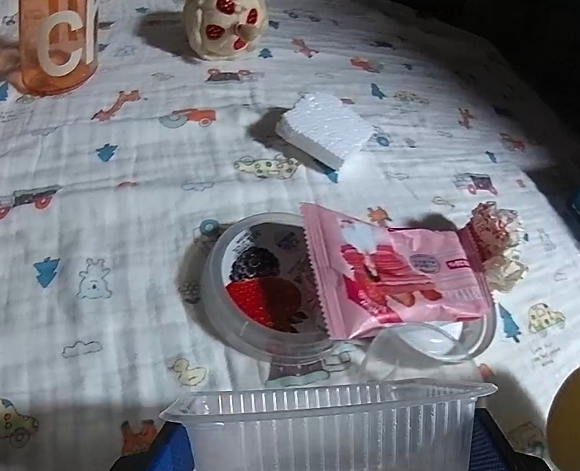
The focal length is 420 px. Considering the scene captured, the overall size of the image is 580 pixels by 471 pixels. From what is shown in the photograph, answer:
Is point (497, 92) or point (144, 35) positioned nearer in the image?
point (144, 35)

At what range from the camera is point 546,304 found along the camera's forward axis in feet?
0.95

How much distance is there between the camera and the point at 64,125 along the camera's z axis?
287 millimetres

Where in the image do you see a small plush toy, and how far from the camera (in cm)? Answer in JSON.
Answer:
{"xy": [226, 18], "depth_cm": 35.0}

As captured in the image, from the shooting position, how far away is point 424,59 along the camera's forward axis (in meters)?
0.55

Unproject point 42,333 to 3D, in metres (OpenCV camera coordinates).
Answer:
(-0.130, 0.045, 0.188)

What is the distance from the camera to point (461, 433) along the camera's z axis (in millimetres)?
95

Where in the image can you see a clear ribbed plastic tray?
(328,443)

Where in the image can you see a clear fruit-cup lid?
(259, 285)

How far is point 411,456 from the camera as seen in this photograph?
0.309 ft

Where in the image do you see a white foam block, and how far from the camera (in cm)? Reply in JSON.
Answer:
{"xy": [324, 127], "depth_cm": 31.4}

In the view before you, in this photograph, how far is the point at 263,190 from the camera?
288mm

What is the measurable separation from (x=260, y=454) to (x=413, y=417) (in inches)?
1.56

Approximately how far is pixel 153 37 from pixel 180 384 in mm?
371

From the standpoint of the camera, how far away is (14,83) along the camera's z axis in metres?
0.31

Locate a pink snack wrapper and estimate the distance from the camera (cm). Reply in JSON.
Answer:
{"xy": [389, 279], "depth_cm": 22.3}

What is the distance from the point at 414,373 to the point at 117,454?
166 mm

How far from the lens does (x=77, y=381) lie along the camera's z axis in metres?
0.18

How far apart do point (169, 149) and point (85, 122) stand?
78 millimetres

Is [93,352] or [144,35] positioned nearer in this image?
[93,352]

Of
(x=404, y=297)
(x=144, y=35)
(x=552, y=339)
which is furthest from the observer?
(x=144, y=35)

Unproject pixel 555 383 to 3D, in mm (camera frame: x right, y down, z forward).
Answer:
(187, 99, 242)
